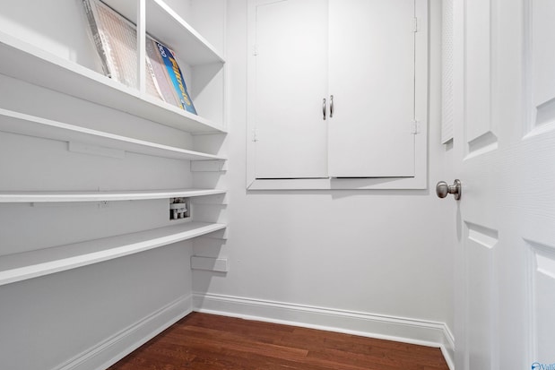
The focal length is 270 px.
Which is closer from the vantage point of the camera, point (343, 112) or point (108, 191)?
point (108, 191)

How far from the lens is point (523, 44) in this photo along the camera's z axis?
1.51 ft

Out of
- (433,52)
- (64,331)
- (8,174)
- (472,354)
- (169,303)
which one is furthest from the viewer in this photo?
(169,303)

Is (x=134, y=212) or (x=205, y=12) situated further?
(x=205, y=12)

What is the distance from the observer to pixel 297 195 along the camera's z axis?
1.86 metres

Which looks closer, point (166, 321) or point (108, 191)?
point (108, 191)

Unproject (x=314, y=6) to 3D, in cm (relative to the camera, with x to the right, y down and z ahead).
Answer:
(25, -120, 181)

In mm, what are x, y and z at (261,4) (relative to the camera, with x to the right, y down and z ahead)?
(-114, -1286, 1922)

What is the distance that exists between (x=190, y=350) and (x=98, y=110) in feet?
4.54

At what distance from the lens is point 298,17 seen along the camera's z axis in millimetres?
1841

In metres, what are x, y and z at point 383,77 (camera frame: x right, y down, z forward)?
(0.65, -0.66, 1.65)

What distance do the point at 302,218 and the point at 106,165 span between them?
46.9 inches

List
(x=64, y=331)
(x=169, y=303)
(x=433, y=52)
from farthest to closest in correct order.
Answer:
1. (x=169, y=303)
2. (x=433, y=52)
3. (x=64, y=331)

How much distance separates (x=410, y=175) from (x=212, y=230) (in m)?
1.31

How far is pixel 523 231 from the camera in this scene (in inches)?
18.0

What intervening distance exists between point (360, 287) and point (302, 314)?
436 mm

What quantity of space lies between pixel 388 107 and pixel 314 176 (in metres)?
0.62

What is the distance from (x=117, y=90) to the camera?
119 centimetres

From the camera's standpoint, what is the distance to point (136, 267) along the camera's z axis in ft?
5.33

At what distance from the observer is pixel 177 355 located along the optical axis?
151cm

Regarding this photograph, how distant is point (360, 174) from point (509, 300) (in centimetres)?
123

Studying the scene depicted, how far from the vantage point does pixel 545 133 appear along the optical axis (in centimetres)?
39

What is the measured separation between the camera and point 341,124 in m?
1.72
